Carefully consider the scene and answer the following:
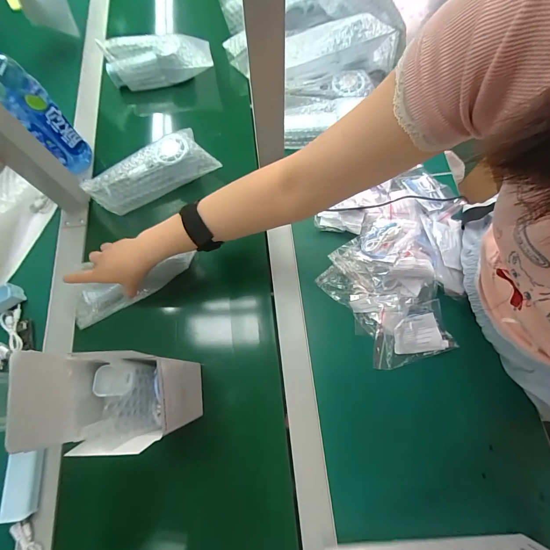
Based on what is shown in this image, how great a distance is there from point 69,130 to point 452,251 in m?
0.637

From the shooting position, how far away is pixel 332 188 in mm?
288

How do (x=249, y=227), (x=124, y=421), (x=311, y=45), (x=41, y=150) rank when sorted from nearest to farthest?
(x=124, y=421) → (x=249, y=227) → (x=41, y=150) → (x=311, y=45)

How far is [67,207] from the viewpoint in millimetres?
508

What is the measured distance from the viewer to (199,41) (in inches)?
22.86

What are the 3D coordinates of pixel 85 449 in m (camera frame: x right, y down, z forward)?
(-0.153, 0.141, 0.248)

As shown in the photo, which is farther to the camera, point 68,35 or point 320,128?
point 68,35

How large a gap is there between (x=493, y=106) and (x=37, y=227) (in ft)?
2.065

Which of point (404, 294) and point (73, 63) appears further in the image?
point (73, 63)

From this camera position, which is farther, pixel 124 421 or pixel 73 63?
pixel 73 63

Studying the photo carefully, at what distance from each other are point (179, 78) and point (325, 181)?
1.653 feet

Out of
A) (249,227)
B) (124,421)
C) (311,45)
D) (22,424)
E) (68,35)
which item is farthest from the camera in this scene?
(68,35)

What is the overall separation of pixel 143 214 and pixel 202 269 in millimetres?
169

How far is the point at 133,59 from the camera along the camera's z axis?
56.3 cm

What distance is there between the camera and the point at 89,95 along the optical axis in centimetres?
69.5

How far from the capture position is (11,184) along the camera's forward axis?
502 mm

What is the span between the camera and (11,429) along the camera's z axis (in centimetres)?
20.5

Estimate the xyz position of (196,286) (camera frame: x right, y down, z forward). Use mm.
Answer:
(-139, 21, 544)

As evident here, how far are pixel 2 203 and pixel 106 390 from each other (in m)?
0.408

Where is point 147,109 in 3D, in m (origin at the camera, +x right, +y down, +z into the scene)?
(-0.276, -0.358, 0.664)

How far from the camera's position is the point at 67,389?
258 mm

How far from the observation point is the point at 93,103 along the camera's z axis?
701mm

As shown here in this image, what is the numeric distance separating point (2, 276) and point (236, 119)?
543 mm
